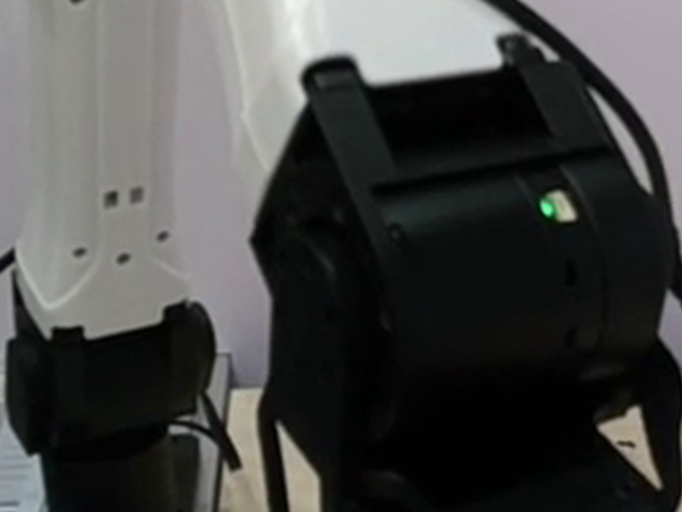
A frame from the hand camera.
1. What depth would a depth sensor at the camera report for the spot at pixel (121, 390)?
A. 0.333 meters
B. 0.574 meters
B. 0.574 meters
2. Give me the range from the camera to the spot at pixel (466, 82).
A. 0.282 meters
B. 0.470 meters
A. 0.282 meters
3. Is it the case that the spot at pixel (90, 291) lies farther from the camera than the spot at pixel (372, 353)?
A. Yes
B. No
A. Yes
